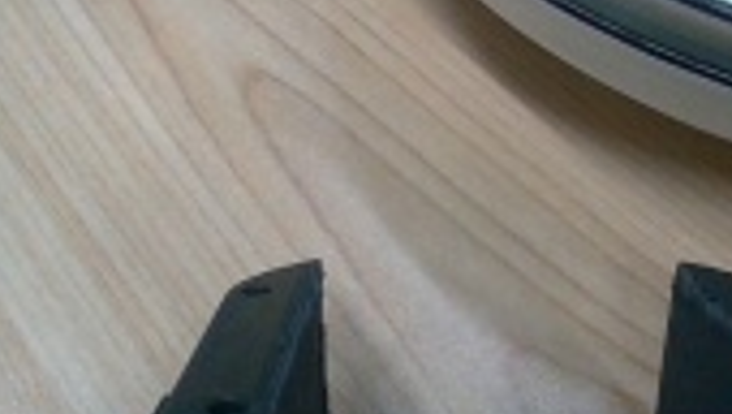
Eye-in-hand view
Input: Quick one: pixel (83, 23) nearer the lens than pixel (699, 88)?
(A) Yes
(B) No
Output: (B)
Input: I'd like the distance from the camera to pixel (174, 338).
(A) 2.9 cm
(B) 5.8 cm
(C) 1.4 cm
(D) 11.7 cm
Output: (D)
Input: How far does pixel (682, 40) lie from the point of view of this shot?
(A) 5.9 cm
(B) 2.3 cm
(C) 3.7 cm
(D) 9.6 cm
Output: (D)
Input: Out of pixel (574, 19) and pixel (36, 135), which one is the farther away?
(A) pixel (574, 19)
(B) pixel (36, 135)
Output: (B)
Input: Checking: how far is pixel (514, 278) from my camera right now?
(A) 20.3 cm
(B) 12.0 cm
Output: (B)
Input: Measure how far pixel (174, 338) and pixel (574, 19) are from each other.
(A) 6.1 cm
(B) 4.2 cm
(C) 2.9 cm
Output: (A)
